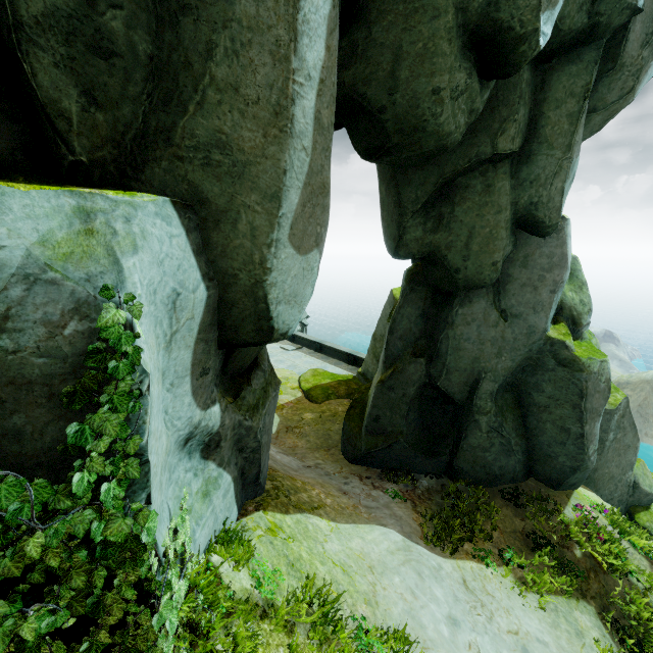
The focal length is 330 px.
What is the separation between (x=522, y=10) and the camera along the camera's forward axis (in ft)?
15.6

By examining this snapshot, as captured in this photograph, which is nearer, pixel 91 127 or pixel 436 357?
pixel 91 127

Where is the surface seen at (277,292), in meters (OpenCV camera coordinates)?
(-0.61, -0.42, 4.00)

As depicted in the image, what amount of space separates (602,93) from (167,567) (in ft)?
39.3

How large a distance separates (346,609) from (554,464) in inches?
309

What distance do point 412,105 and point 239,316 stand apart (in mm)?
4545

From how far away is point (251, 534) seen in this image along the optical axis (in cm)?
493

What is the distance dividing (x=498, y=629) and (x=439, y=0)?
36.0ft

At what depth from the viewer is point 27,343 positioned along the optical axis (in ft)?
7.08

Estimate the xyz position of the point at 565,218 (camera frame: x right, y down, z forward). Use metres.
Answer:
(6.23, -2.80, 8.50)

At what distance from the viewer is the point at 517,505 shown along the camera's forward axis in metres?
9.24

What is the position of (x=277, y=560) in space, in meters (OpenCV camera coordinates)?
(-0.79, 3.72, 5.18)

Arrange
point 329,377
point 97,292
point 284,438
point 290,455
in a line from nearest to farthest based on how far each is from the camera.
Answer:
point 97,292 → point 290,455 → point 284,438 → point 329,377

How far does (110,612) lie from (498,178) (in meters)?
9.51

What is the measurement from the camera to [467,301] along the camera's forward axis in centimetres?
887

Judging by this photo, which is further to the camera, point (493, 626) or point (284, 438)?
point (284, 438)

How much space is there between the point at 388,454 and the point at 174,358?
341 inches

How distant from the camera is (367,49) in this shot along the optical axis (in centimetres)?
536

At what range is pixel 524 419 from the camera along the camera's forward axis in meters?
9.70

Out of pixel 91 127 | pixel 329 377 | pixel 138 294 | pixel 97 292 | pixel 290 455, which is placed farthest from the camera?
pixel 329 377

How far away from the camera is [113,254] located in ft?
7.80

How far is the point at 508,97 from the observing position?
6.84 meters

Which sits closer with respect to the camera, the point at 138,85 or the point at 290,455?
the point at 138,85
